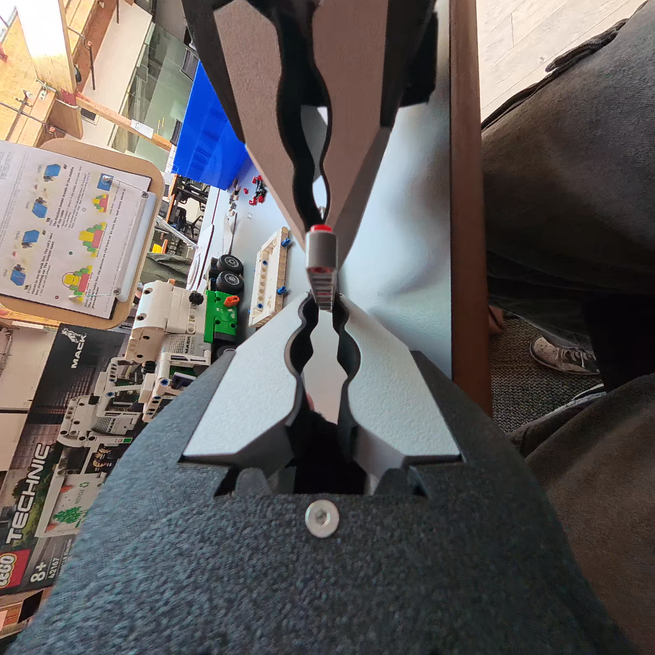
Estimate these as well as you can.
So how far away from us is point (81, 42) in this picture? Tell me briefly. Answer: 481.0 centimeters from the camera.
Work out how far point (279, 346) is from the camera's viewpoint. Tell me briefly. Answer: Maybe 9.7 centimeters.
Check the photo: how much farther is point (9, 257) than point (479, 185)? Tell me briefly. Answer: 37.1 centimeters, approximately.
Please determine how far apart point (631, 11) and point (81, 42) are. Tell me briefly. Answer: roughly 776.6 centimeters
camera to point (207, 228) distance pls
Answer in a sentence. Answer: Point (207, 228) sits about 66.2 centimeters away.
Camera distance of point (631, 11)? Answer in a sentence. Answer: It's about 67.6 centimeters away.
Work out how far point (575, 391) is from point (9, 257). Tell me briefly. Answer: roughly 118.6 centimeters
